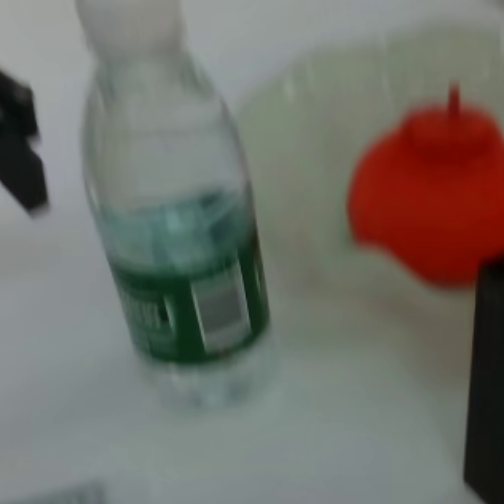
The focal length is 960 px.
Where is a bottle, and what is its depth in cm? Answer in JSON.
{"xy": [169, 192], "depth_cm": 33.6}
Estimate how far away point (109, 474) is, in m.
0.387
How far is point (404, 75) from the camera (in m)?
0.515
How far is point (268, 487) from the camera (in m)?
0.375
